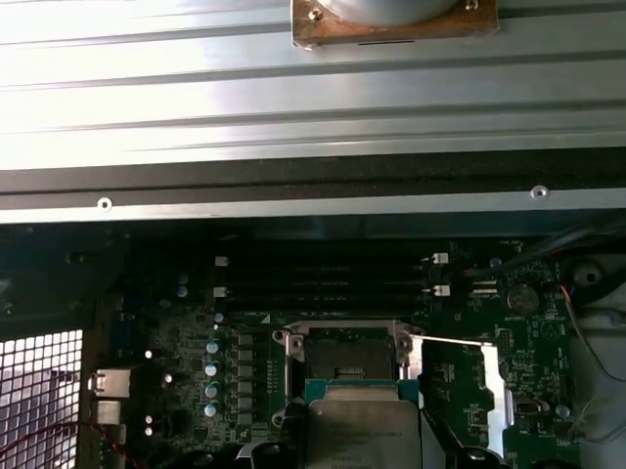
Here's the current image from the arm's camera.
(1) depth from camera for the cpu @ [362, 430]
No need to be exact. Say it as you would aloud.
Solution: fourteen centimetres
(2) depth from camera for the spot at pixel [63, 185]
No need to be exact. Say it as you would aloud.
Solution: thirteen centimetres
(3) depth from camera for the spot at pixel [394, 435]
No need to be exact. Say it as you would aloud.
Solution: thirteen centimetres
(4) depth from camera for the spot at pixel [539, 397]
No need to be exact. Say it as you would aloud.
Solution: twenty-five centimetres
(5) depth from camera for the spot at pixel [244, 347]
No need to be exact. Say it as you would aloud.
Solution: twenty-six centimetres
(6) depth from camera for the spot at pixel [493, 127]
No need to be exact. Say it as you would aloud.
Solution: twenty-nine centimetres
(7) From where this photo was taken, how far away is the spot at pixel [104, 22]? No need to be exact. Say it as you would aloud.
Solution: thirty-three centimetres
